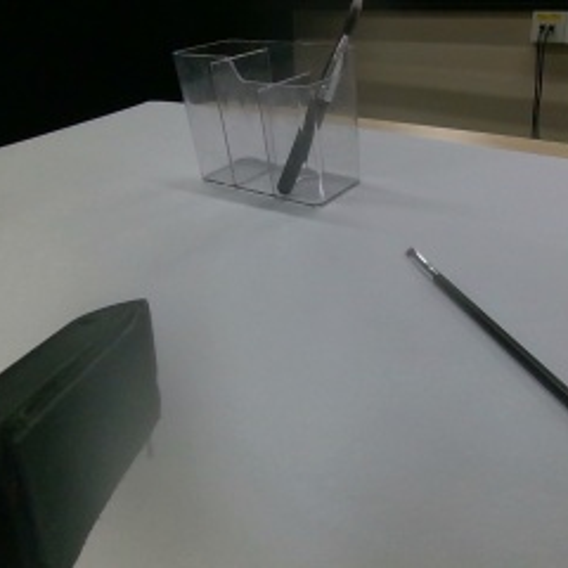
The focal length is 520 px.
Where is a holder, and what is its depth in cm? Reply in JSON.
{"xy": [254, 84], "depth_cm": 34.1}
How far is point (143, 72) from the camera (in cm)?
99.2
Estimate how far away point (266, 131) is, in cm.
35.7
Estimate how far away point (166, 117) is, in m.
0.610
